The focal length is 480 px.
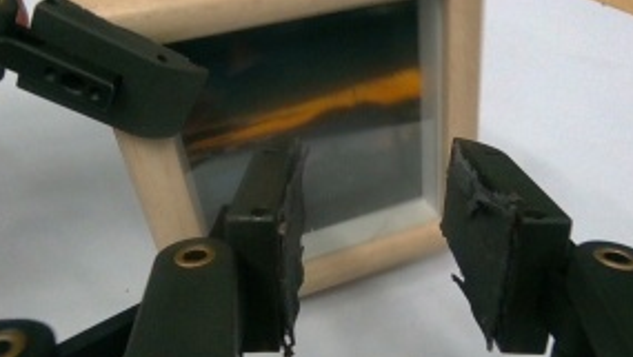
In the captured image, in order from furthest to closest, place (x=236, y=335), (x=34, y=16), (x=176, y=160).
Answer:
(x=176, y=160)
(x=34, y=16)
(x=236, y=335)

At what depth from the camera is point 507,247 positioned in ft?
0.239

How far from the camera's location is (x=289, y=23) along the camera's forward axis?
13.5 cm

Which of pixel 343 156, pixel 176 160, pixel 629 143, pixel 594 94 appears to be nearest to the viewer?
pixel 176 160

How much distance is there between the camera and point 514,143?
0.250 m

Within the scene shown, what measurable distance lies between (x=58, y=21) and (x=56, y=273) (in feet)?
0.443

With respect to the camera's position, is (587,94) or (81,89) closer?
(81,89)

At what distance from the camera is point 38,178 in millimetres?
242

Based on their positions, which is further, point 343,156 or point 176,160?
point 343,156

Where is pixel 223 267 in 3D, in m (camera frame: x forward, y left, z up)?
(0.068, 0.013, -0.012)

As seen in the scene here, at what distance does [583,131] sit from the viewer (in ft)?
0.832

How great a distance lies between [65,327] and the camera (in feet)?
0.627

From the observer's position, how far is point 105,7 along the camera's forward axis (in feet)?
0.388

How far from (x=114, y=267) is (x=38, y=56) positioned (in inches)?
4.74

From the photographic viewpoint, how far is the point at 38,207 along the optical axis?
9.04 inches

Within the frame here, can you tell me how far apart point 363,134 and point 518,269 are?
97 mm

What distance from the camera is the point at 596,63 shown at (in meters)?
0.293

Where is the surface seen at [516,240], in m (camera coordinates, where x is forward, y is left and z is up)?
(0.071, -0.030, -0.009)

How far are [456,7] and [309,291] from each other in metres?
0.112

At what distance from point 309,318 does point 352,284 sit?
0.073ft

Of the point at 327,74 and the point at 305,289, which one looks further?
the point at 305,289

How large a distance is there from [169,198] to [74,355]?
8.8 centimetres

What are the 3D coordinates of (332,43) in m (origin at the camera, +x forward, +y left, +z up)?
(0.137, -0.005, 0.039)
